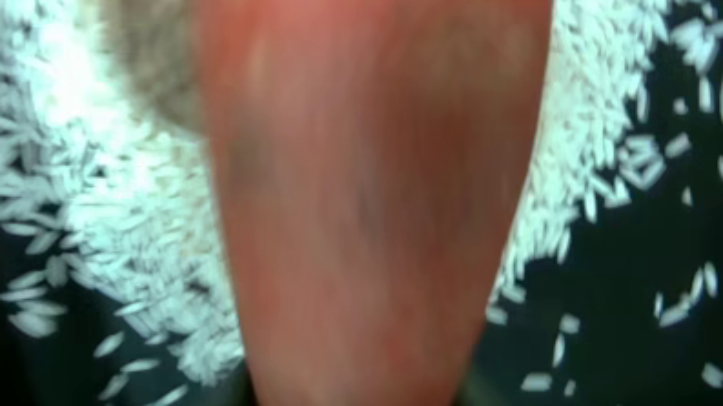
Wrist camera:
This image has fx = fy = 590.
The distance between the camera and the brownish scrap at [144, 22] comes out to 10.7 cm.
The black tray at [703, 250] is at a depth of 13.3 cm.
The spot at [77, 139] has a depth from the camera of 11.3 cm.
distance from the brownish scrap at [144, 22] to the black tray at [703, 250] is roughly 12.7 cm
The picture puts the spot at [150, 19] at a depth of 10.7 cm.
